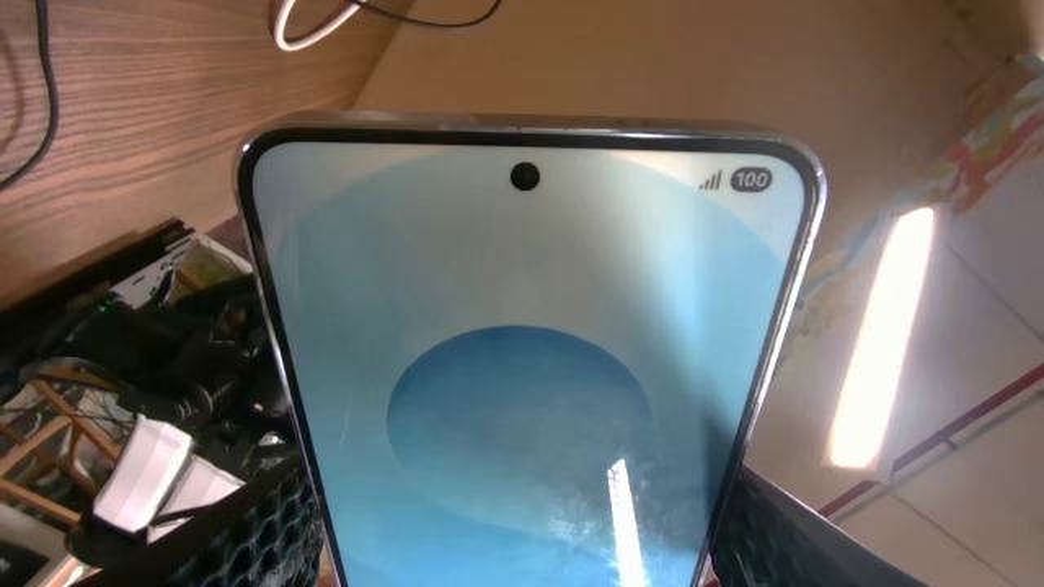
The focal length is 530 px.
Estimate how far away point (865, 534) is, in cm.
233.3
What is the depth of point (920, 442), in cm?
223.5
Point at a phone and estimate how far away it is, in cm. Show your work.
Pixel: (530, 269)
Opposite edges: (278, 351), (775, 351)
Size in pixels = 775 - 278 = 497 px
Actual size ~ 7.3 cm
Distance = focal length * actual size / size in pixels = 530 * 7.3 / 497 = 7.8 cm
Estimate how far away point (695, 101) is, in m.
0.800
